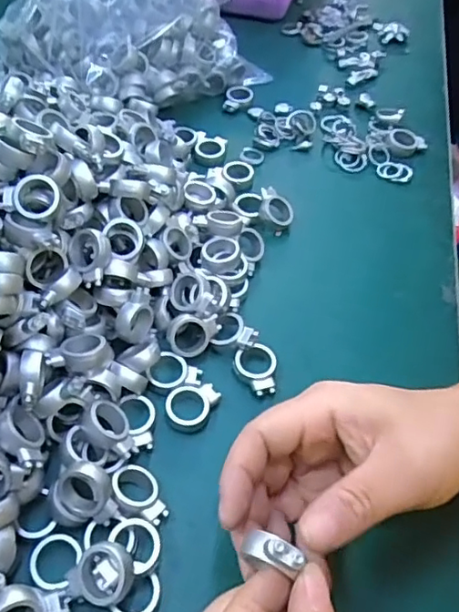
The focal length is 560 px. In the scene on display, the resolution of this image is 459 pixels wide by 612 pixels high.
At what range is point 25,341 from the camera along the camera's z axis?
0.301 meters

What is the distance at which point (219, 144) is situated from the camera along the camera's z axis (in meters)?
0.480

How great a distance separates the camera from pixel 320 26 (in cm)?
60.9

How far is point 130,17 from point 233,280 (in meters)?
0.289

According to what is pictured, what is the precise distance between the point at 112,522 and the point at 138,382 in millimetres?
79

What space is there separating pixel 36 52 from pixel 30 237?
24.4 centimetres

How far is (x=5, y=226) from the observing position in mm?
294

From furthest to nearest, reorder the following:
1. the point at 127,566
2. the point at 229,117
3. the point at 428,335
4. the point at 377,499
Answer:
1. the point at 229,117
2. the point at 428,335
3. the point at 127,566
4. the point at 377,499

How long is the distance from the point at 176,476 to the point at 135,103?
0.318m

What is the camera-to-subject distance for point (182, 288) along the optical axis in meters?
0.361

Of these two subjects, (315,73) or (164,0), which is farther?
(315,73)

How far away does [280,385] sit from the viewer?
0.344 meters

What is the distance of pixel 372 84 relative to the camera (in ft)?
1.811

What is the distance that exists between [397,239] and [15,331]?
29.4 centimetres

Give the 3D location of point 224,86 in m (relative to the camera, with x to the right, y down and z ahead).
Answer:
(-0.006, -0.212, 0.532)

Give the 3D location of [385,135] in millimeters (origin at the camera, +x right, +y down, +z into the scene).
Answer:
(135, -150, 497)

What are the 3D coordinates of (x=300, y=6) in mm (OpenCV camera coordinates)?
(80, -340, 635)

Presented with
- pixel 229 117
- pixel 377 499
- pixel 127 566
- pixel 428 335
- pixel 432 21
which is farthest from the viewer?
pixel 432 21

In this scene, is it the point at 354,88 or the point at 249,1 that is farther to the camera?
the point at 249,1

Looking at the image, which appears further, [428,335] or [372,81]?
[372,81]

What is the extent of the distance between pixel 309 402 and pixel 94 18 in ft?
1.324

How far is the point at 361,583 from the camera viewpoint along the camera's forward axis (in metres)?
0.292

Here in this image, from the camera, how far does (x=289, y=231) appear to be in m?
0.432
